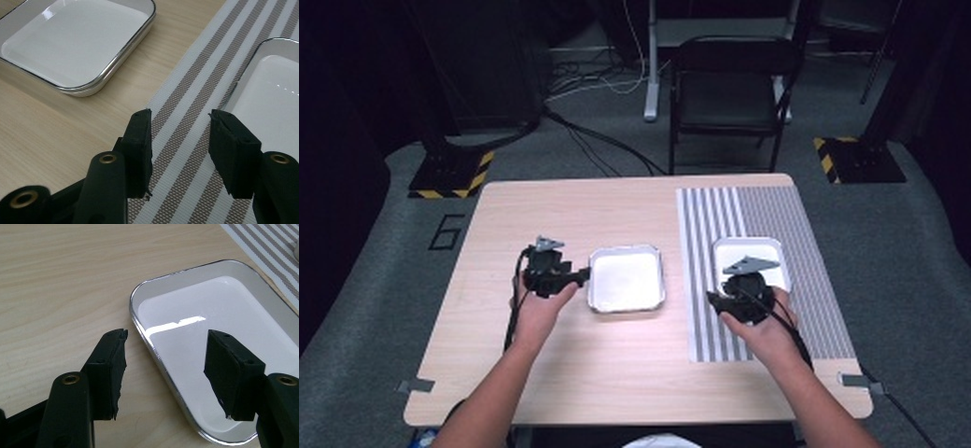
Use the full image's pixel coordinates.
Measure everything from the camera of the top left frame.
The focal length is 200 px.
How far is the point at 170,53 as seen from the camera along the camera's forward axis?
229 mm

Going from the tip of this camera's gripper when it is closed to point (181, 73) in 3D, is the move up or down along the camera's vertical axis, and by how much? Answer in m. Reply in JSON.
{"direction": "up", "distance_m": 0.050}

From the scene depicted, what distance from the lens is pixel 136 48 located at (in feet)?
0.78

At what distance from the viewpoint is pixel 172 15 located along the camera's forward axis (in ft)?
0.86

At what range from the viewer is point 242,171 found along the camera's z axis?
0.225 feet

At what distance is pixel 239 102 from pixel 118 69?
131mm

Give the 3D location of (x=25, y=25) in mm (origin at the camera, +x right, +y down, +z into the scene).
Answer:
(-152, -106, 258)

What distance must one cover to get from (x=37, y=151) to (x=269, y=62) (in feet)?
0.81

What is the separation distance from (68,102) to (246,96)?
0.580 ft

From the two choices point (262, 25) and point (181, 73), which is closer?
point (181, 73)

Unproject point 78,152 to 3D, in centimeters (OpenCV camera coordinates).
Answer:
(-6.2, 3.6, 18.2)

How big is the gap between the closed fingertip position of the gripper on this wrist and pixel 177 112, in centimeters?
8.0

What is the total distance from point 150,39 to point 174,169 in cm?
15.6

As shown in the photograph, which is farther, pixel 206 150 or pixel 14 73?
pixel 14 73

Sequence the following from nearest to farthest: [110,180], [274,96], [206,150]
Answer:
[110,180] < [206,150] < [274,96]

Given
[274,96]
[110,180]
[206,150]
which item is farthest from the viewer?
[274,96]

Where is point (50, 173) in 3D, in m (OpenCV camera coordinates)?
(-0.084, 0.052, 0.176)

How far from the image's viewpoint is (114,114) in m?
0.20

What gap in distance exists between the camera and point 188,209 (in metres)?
0.15

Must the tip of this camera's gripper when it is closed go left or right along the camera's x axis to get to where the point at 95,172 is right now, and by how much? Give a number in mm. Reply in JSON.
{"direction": "left", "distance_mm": 34}

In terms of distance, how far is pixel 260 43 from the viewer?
0.676ft

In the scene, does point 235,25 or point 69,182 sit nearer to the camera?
point 69,182

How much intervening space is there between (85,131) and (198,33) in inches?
6.72

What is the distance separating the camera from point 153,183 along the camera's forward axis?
0.530 ft

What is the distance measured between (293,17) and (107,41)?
9.23 inches

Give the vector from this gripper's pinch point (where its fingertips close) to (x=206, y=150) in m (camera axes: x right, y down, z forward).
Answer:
(0.033, 0.025, 0.059)

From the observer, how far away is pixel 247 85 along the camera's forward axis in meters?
0.20
